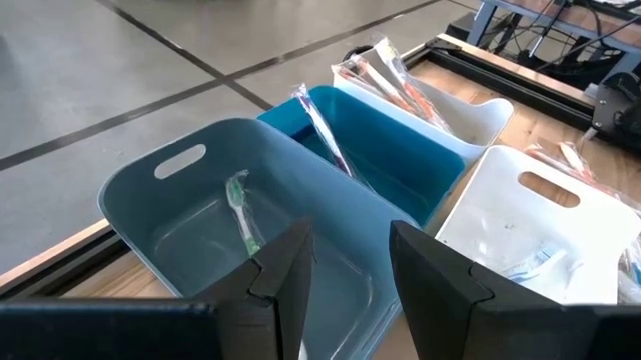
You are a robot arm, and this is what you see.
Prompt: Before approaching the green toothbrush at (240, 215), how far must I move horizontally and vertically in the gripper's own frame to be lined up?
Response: 8.5 cm left / 7.4 cm down

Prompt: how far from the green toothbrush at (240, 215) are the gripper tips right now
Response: 20.4 cm

